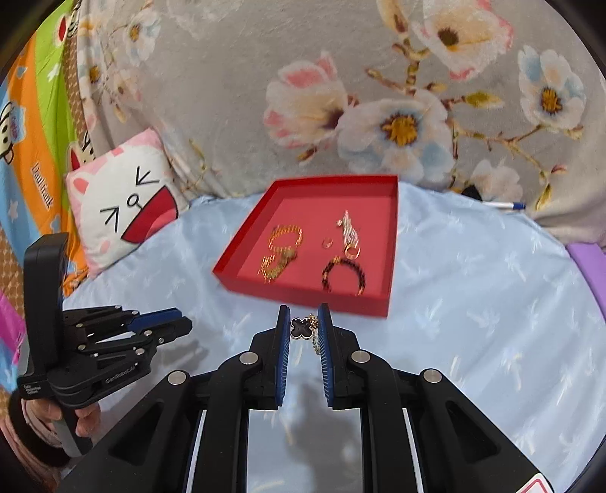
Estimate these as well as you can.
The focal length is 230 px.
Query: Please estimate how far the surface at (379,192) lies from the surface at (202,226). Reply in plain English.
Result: In the real scene, the surface at (379,192) and the surface at (202,226) are separated by 38.4cm, point to point.
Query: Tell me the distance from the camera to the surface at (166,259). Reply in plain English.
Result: The camera's distance to the surface at (166,259) comes out to 45.2cm.
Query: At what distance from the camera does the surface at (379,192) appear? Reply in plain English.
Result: The distance from the camera to the surface at (379,192) is 39.8cm.
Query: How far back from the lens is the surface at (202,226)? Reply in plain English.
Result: The surface at (202,226) is at a depth of 49.5cm.
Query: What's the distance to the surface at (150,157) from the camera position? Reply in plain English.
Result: The surface at (150,157) lies at roughly 52.5cm from the camera.
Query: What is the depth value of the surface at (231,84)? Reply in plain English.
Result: The surface at (231,84) lies at roughly 35.6cm from the camera.
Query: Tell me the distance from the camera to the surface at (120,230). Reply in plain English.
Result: The depth at the surface at (120,230) is 47.2cm.
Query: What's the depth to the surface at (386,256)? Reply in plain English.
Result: The camera's distance to the surface at (386,256) comes out to 31.7cm.
